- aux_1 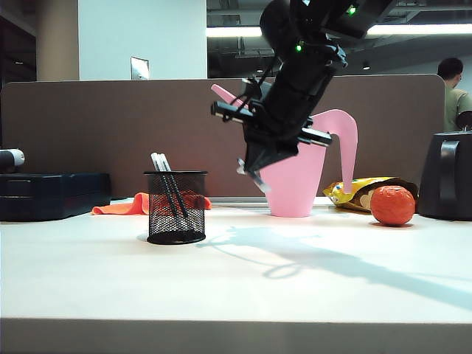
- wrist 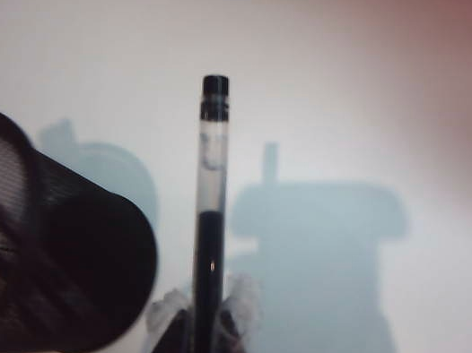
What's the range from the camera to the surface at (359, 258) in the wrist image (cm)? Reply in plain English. The range from the camera to the surface at (359, 258) in the wrist image is 19.4 cm.
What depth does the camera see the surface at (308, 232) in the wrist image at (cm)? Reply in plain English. The distance from the camera to the surface at (308, 232) in the wrist image is 20.3 cm.
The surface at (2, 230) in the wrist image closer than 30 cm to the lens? yep
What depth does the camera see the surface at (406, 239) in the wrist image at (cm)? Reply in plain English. The estimated depth of the surface at (406, 239) in the wrist image from the camera is 19.2 cm.
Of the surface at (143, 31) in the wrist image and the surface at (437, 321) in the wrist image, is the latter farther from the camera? nope
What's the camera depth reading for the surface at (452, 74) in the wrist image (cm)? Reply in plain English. The image puts the surface at (452, 74) in the wrist image at a depth of 21.0 cm.
